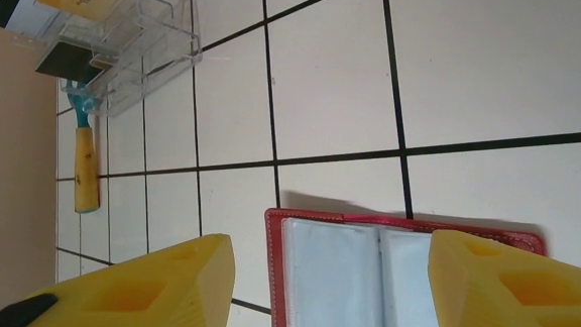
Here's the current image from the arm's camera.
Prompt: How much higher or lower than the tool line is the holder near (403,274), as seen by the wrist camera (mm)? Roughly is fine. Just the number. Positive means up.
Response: -86

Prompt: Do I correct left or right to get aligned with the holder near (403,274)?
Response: right

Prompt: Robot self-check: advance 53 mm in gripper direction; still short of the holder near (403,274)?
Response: yep

